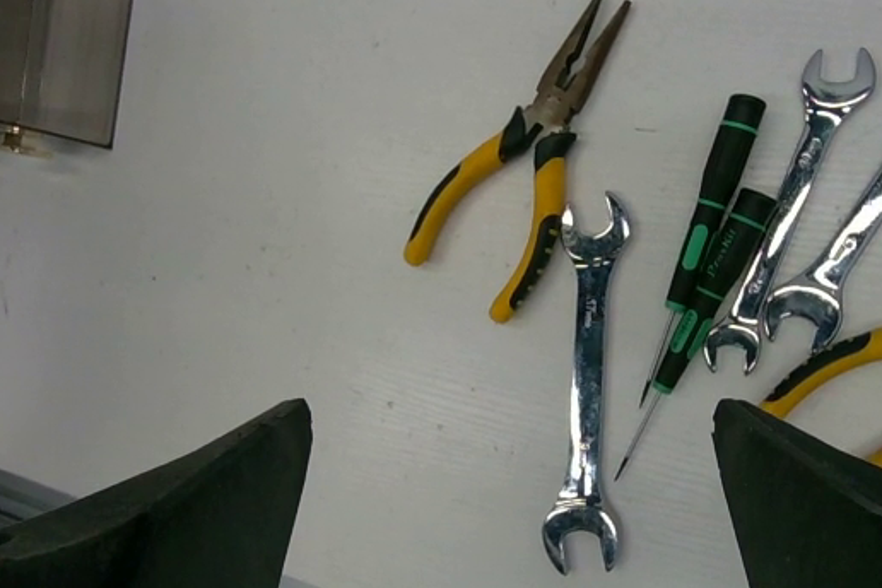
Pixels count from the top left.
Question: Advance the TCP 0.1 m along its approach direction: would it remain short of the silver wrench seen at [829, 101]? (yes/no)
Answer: yes

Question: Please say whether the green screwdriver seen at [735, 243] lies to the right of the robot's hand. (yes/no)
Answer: yes

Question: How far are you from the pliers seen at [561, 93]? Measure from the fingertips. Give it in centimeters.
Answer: I'd put it at 21.3 cm.

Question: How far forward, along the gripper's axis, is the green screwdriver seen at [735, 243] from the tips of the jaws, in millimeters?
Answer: 131 mm from the fingertips.

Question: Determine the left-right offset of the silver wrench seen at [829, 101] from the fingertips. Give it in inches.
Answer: 5.4 in to the right.

